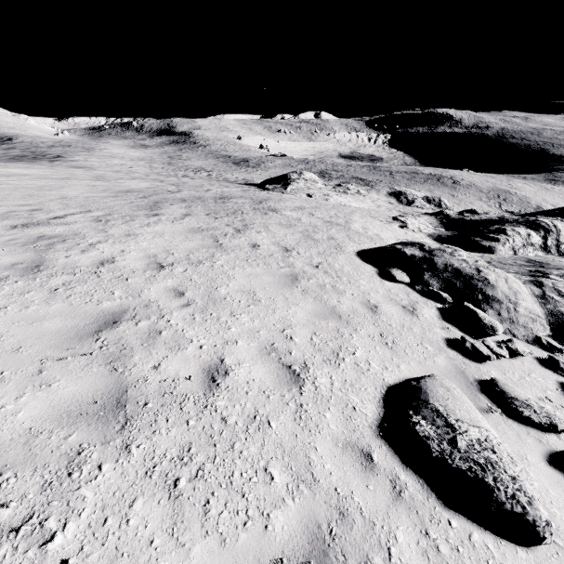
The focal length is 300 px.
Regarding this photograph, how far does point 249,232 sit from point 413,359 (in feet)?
22.9

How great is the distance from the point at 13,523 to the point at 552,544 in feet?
15.9

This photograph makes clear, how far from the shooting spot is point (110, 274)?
19.4 ft

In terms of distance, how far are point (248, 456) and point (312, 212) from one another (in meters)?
16.3

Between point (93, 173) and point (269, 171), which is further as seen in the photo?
point (269, 171)

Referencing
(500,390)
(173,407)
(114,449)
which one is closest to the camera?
(114,449)

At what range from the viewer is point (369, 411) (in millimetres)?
3968

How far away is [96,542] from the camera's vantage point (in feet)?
7.17

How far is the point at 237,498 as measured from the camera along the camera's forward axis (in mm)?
2653

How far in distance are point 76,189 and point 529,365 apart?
59.2ft

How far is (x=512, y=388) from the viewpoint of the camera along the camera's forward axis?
4979mm

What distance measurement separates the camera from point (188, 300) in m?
5.54

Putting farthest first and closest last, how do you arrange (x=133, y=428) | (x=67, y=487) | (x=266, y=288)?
(x=266, y=288)
(x=133, y=428)
(x=67, y=487)

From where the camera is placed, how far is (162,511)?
244cm

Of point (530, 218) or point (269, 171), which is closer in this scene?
point (530, 218)

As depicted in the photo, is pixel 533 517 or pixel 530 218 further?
pixel 530 218

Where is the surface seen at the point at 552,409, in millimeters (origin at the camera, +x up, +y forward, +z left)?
(-2196, 5099, -4665)

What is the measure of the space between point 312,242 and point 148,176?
87.7 feet

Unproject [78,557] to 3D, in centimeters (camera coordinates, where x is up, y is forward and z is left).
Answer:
(-197, 209, 145)

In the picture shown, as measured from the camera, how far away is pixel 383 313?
21.9 ft

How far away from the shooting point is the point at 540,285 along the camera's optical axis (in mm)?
9378

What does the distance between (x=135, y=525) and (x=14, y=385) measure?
214 centimetres

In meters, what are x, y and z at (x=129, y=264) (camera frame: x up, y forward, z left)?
(0.38, 6.49, 3.33)
